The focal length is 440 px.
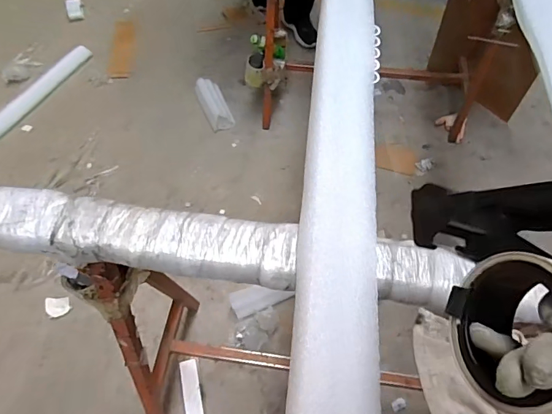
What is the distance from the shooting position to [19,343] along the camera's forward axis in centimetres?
142.6

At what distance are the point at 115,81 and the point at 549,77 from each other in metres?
1.83

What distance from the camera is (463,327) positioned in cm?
26.2

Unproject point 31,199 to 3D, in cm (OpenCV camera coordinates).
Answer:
(-34.2, -1.1, 64.5)

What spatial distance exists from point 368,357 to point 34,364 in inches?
49.50

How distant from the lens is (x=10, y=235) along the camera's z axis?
0.62 metres

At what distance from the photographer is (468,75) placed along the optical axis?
1.74 meters

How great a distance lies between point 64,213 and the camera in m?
0.64

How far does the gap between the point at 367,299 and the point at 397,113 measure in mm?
1551

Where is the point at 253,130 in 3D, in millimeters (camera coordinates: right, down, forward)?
(-94, -323, 1867)

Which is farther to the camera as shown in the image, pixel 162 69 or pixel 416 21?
pixel 416 21

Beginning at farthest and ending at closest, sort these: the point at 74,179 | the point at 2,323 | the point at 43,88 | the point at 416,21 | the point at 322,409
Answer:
the point at 416,21, the point at 43,88, the point at 74,179, the point at 2,323, the point at 322,409

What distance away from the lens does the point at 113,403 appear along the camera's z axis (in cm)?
125.9

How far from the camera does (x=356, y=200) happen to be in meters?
0.61

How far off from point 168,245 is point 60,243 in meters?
0.14

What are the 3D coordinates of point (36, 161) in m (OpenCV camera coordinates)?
(-0.909, -0.177, 1.743)

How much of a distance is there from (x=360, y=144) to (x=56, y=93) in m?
1.77

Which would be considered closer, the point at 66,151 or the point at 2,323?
the point at 2,323

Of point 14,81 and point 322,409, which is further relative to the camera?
point 14,81

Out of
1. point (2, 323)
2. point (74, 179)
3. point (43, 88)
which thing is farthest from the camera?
point (43, 88)

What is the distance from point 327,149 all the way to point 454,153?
135.4 cm

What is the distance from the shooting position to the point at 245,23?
2.24 metres

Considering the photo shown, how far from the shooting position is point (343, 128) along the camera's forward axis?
669 millimetres
